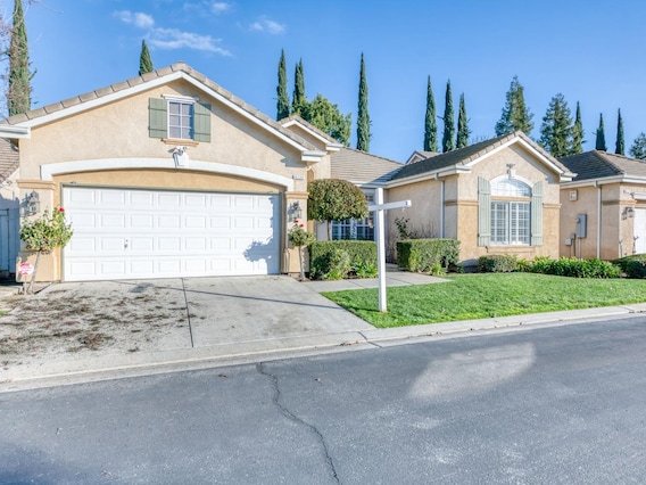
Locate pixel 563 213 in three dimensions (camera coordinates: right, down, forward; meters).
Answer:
(10.87, -1.31, 17.92)

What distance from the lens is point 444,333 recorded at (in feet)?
21.3

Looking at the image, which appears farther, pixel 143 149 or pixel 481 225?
pixel 481 225

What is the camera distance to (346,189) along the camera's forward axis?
494 inches

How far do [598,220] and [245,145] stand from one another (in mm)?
14594

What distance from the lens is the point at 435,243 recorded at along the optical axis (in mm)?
13169

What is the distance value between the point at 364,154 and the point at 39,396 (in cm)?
1741

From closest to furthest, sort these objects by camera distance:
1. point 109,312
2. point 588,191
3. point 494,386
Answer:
point 494,386 → point 109,312 → point 588,191

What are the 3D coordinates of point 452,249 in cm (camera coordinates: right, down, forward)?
(438, 25, 1356)

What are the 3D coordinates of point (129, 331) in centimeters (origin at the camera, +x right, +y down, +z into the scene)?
(-298, 137, 634)

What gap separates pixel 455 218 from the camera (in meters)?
13.9

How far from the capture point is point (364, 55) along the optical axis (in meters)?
38.3

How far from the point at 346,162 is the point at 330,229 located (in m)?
5.25

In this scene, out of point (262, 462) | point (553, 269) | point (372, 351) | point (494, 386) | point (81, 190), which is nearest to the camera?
point (262, 462)

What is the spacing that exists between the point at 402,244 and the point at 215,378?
31.5ft

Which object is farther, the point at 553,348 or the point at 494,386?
the point at 553,348

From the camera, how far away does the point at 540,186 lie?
15.0 metres

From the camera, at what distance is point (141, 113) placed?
10589 mm

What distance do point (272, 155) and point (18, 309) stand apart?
6866mm

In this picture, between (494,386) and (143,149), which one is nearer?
(494,386)

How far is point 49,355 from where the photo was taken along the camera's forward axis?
5.28 metres

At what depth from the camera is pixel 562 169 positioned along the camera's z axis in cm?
1504

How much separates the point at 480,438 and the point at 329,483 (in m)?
1.34
